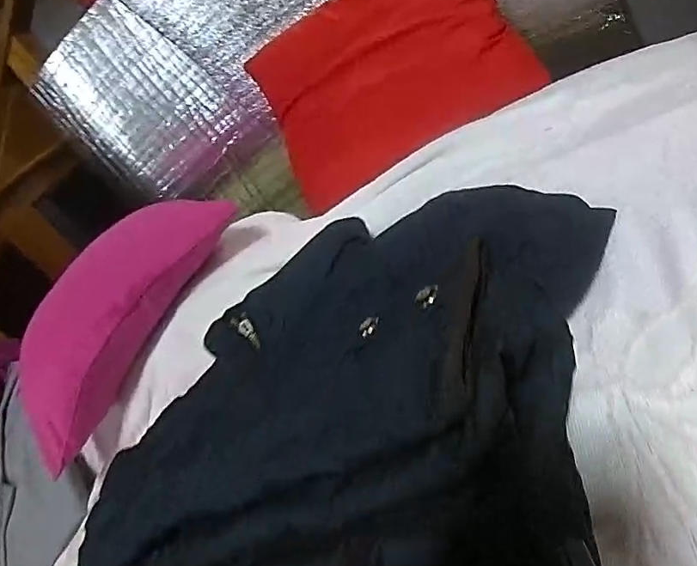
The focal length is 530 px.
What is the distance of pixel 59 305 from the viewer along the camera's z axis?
0.654 meters

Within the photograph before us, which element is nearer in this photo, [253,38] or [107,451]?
[107,451]

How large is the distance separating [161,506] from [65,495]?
19.51 inches

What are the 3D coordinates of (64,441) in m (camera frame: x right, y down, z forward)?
(-0.364, 0.170, 0.573)

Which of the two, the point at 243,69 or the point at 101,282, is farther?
the point at 243,69

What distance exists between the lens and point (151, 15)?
89.3cm

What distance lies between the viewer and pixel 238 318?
18.06 inches

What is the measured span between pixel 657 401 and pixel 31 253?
110.8cm

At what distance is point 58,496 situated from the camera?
670 mm

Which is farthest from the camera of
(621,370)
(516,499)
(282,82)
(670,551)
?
(282,82)

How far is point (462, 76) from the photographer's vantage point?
0.707 metres

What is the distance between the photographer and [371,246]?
41.1 centimetres

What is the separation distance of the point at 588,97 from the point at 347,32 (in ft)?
1.508

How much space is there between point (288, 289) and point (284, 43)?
0.619 meters

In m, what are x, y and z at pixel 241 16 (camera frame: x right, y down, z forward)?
(-0.220, -0.506, 0.894)

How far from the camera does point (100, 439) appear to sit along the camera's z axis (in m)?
0.709

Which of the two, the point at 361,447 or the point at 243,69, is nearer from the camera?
the point at 361,447

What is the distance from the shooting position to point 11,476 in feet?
2.317

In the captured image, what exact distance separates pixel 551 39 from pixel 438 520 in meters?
0.898

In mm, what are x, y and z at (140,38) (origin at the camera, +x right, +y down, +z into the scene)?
(-429, -503, 921)

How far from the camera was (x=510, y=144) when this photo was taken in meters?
0.506

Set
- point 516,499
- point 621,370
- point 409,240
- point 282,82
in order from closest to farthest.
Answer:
1. point 516,499
2. point 621,370
3. point 409,240
4. point 282,82

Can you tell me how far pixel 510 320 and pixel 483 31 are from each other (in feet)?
2.061
